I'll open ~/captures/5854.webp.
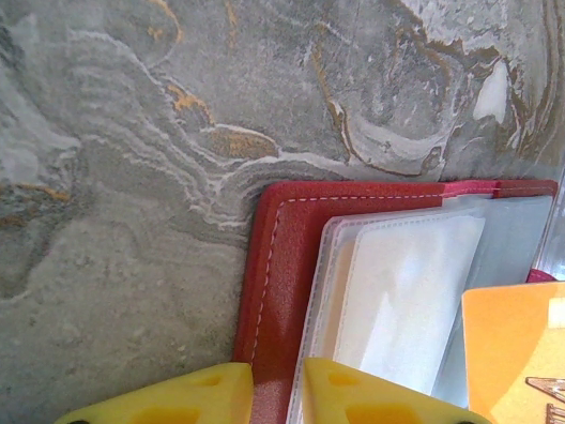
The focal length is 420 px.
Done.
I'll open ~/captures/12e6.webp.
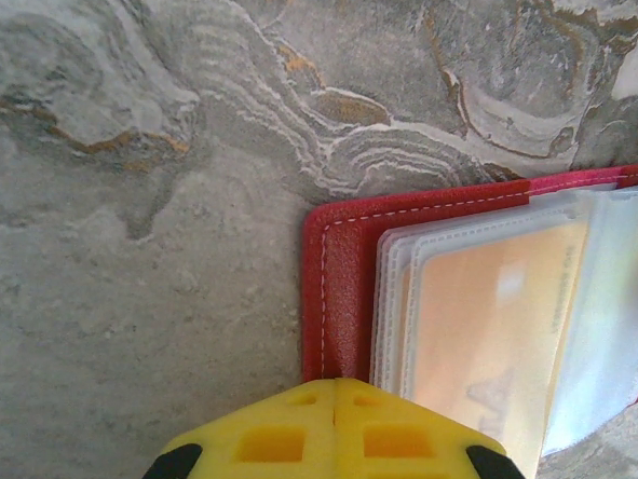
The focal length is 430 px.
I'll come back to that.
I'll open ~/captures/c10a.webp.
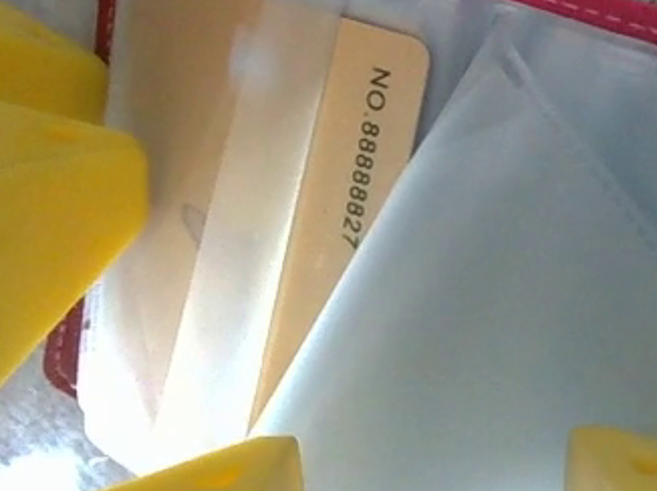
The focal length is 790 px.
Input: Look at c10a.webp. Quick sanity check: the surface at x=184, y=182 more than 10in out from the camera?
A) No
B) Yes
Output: A) No
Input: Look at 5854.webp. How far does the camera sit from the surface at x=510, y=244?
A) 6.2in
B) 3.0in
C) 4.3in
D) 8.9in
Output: A) 6.2in
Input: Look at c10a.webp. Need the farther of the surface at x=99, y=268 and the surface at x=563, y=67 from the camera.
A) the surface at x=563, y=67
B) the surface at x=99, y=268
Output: B) the surface at x=99, y=268
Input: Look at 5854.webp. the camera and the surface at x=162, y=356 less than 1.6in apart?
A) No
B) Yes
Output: A) No
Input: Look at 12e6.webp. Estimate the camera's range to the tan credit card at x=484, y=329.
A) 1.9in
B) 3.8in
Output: B) 3.8in
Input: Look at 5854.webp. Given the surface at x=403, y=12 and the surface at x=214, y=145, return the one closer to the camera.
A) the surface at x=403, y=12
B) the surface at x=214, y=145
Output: B) the surface at x=214, y=145
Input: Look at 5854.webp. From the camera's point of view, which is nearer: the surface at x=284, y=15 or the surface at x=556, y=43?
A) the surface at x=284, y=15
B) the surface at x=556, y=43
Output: A) the surface at x=284, y=15
